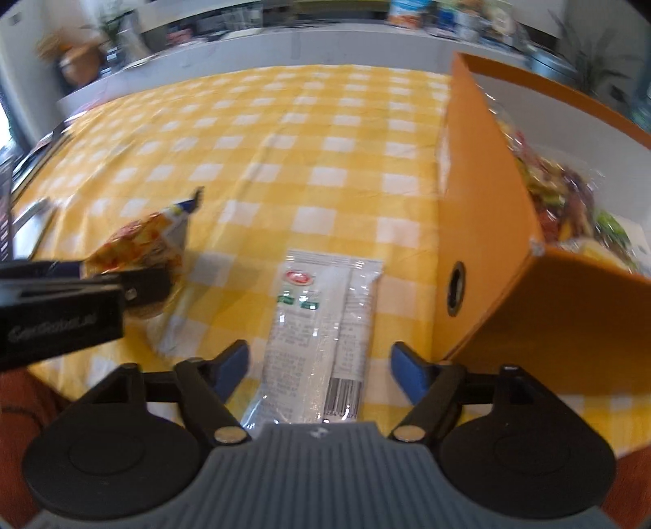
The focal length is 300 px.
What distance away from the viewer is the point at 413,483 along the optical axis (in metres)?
0.04

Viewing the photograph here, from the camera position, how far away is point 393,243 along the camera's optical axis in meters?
0.21

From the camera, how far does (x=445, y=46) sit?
1040 mm

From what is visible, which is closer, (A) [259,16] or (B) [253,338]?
(B) [253,338]

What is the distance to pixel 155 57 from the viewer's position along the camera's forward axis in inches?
50.15

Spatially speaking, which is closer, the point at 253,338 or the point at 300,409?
the point at 300,409

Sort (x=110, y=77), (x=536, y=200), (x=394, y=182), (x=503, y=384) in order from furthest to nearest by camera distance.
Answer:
1. (x=110, y=77)
2. (x=394, y=182)
3. (x=536, y=200)
4. (x=503, y=384)

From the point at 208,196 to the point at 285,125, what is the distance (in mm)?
132

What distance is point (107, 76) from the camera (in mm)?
1325

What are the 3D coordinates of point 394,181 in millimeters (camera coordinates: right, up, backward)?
(62, 80, -249)

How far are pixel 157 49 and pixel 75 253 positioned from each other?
81.93 inches

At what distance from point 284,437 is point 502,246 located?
3.32 inches

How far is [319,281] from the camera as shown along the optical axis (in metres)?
0.20

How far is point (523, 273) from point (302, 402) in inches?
4.86

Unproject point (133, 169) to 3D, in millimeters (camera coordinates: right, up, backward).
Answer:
(-228, 128, -304)

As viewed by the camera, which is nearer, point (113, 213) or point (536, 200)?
point (536, 200)

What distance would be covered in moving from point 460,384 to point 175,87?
659 millimetres

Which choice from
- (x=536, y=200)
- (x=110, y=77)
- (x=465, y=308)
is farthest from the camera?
(x=110, y=77)

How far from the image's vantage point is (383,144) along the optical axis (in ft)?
0.93

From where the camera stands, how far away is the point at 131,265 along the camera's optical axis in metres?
0.14

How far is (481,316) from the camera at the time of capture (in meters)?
0.10

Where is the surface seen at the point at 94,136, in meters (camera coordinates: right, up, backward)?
(-0.418, 0.254, -0.401)

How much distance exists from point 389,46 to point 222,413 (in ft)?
5.12
